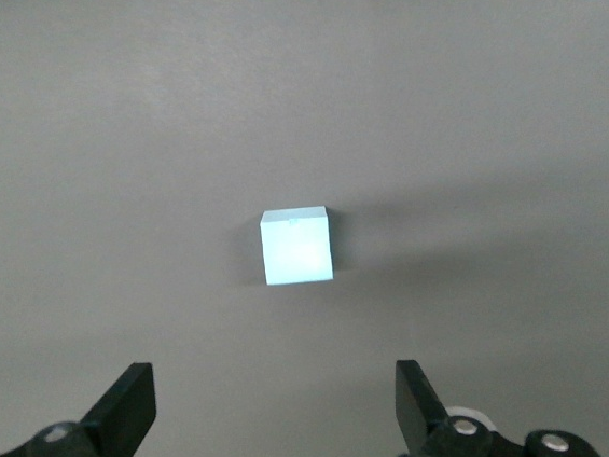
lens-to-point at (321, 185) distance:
42 centimeters
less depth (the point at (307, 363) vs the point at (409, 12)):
the point at (409, 12)
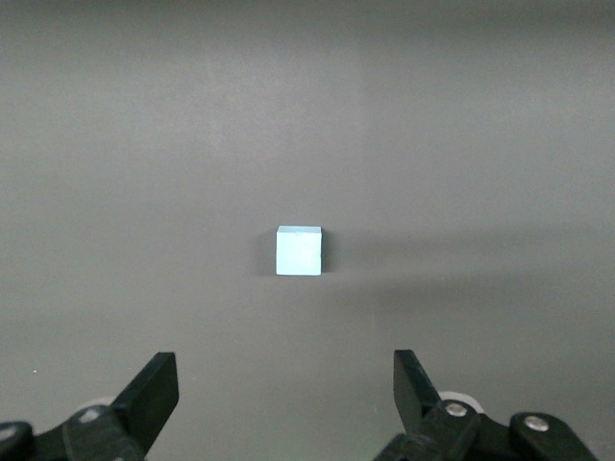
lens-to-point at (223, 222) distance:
56 centimeters
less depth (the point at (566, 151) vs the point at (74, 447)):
the point at (74, 447)
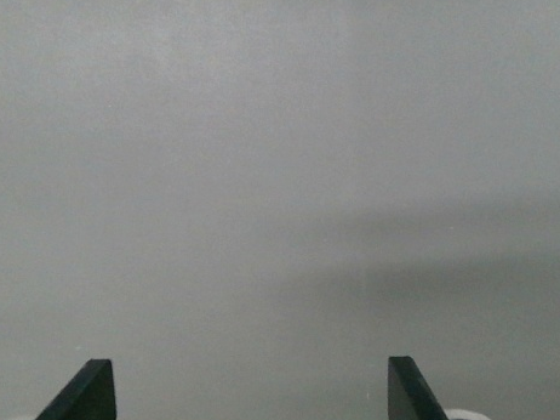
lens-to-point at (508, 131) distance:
54 centimeters
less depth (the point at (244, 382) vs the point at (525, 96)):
the point at (525, 96)
